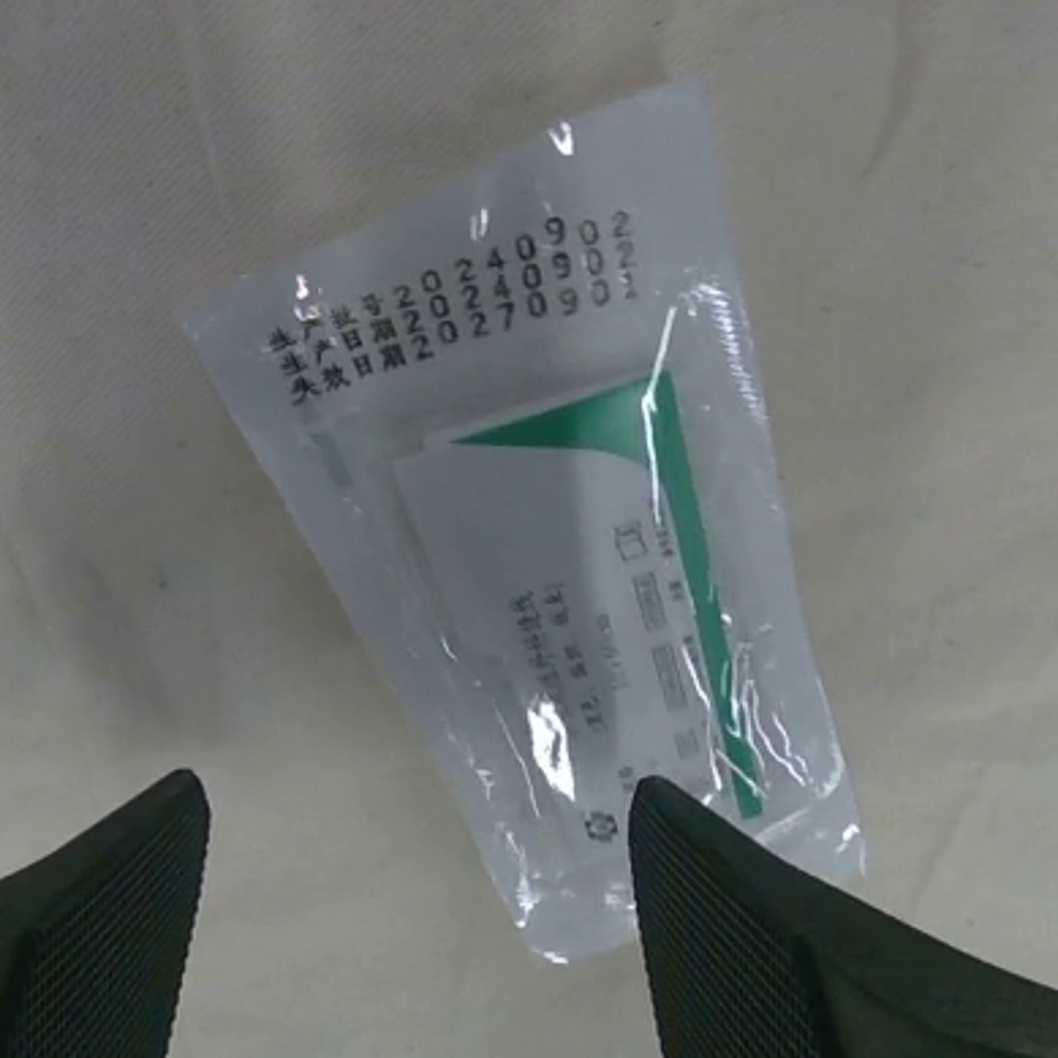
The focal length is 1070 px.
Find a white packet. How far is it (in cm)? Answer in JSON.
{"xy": [493, 393], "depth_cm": 13.0}
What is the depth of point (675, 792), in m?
0.131
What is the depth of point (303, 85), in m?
0.111
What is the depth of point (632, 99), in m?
0.112
